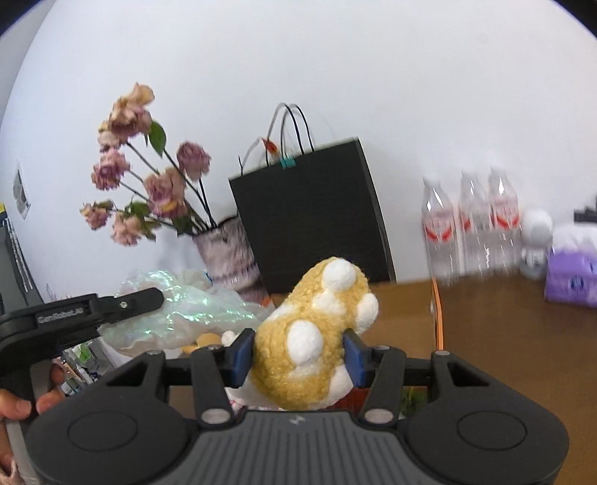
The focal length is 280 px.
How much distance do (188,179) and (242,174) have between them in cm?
10.5

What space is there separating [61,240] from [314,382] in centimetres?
165.2

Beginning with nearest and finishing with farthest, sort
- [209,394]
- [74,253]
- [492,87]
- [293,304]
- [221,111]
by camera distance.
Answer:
[209,394] → [293,304] → [492,87] → [221,111] → [74,253]

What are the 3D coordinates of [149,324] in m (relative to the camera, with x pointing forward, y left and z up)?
(0.198, 0.120, -0.044)

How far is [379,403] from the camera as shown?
0.202 feet

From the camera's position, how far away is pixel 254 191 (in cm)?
50.1

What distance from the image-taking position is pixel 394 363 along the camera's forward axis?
0.083 m

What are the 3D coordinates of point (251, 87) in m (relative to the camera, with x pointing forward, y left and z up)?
(0.512, 0.105, 0.400)

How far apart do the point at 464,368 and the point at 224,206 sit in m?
0.678

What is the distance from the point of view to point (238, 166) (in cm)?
61.2

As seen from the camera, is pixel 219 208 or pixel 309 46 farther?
pixel 219 208

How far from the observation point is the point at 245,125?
0.559m

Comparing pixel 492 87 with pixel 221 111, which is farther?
pixel 221 111

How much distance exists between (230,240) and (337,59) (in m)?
0.447

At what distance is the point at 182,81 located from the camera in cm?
54.4

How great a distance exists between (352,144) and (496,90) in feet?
1.125

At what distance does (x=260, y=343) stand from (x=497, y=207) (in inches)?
20.29

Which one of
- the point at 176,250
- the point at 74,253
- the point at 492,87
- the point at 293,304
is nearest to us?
the point at 293,304

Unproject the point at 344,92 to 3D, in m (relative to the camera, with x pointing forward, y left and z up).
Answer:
(0.465, -0.091, 0.348)

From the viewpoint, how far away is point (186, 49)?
19.48 inches

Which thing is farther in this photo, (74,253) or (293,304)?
(74,253)

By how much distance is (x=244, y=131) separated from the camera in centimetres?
56.7

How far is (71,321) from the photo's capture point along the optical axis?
13.2cm
